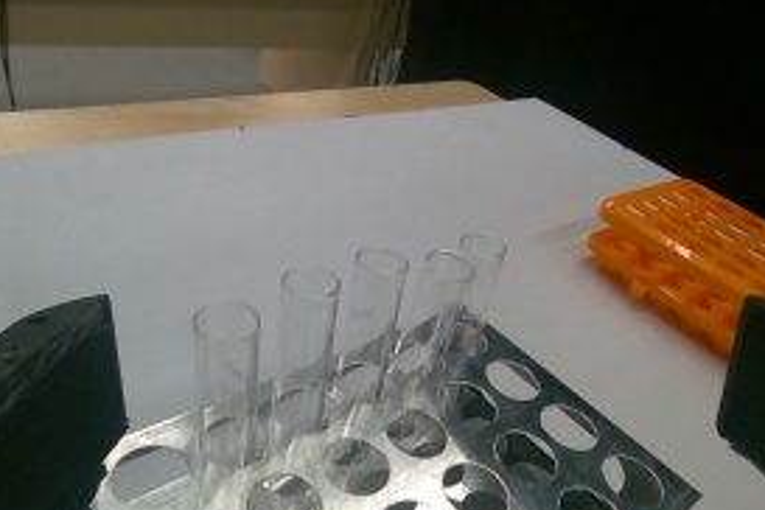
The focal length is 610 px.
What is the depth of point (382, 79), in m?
1.774
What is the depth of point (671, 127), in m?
1.187
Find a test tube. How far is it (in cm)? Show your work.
Pixel: (379, 267)
Edges: (356, 401), (383, 250)
Size in pixels = sqrt((383 - 356)**2 + (401 - 250)**2) = 153 px
Actual size ~ 4.7 cm
Distance = focal length * actual size / size in pixels = 610 * 4.7 / 153 = 18.7 cm
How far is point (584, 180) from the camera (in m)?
0.551
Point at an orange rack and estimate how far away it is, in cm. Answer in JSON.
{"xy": [696, 256], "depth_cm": 37.1}
